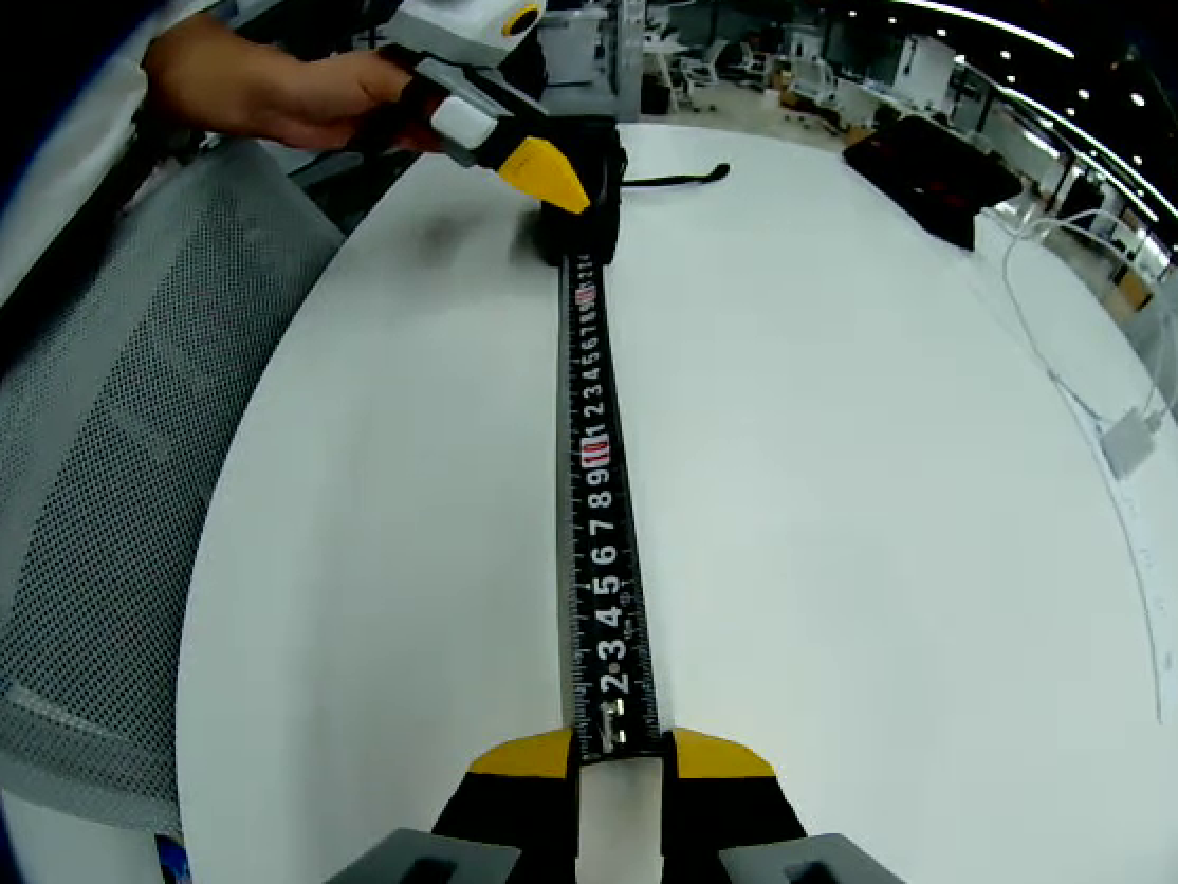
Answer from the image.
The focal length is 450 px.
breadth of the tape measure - 24 mm
